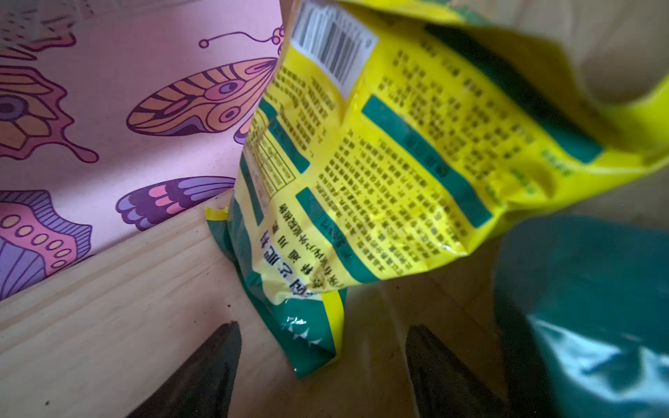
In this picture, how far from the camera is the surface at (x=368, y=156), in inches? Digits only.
2.5
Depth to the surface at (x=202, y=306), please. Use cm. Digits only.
11.9
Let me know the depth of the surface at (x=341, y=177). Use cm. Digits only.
6.8
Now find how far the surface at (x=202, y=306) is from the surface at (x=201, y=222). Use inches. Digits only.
2.1
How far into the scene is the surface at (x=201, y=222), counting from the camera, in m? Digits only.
0.152
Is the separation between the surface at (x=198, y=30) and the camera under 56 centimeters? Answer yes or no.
Yes.
